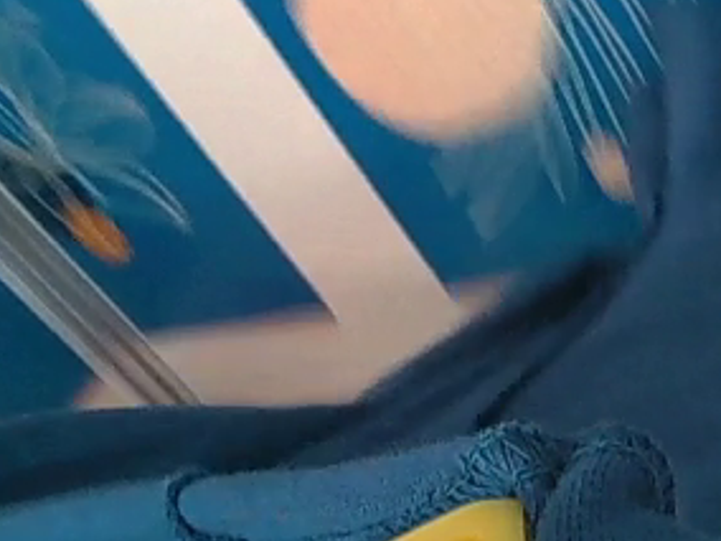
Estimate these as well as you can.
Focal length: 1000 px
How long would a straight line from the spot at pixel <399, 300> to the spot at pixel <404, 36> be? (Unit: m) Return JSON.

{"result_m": 0.259}

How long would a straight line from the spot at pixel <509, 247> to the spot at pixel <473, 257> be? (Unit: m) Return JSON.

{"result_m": 0.035}

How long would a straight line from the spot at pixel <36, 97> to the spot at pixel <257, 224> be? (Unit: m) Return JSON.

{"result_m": 0.198}

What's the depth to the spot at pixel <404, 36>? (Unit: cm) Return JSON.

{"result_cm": 62.7}

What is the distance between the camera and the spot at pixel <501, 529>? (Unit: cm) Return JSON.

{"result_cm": 8.5}

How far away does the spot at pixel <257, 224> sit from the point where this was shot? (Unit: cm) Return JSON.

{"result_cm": 83.0}

